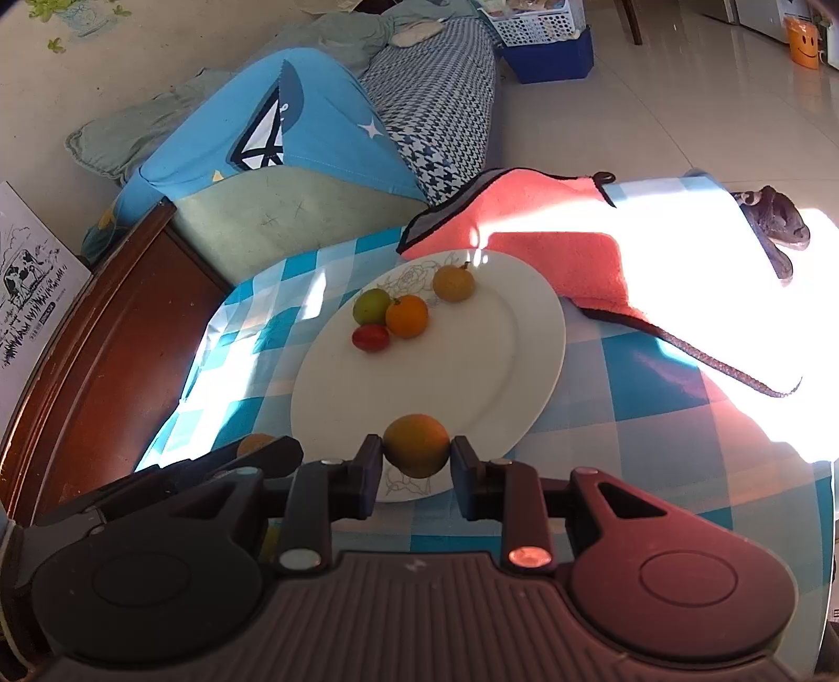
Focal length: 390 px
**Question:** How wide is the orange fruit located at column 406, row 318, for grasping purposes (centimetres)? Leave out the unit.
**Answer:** 3.1

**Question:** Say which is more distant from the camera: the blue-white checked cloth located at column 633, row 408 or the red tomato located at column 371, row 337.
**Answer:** red tomato

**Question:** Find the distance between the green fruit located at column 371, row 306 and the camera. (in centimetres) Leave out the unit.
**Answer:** 29.3

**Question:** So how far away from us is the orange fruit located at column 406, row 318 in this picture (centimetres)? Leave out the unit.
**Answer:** 27.2

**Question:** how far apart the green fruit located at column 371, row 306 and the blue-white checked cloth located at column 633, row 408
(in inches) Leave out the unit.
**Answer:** 7.7

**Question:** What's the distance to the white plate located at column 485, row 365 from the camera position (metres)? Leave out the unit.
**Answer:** 0.238

